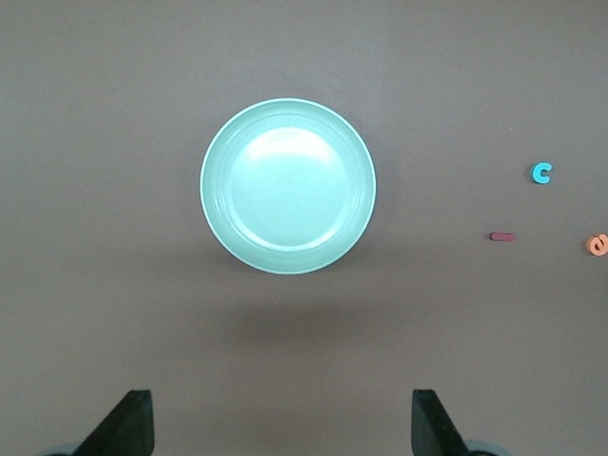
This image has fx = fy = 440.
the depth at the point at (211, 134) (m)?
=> Roughly 0.51 m
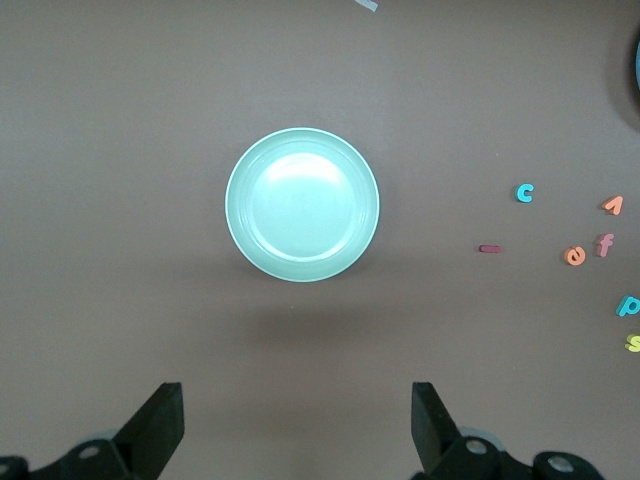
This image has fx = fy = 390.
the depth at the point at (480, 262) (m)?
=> Roughly 0.54 m
